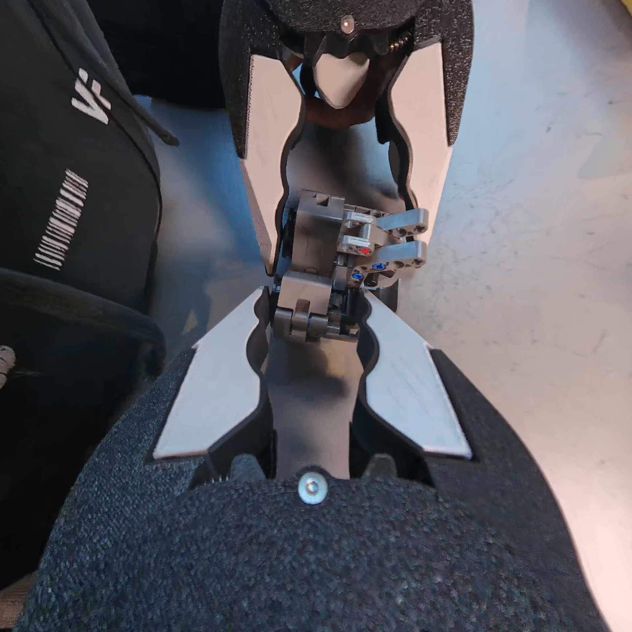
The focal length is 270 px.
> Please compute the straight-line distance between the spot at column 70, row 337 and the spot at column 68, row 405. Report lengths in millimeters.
35 mm
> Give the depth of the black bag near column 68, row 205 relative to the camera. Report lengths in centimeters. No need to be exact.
13 cm
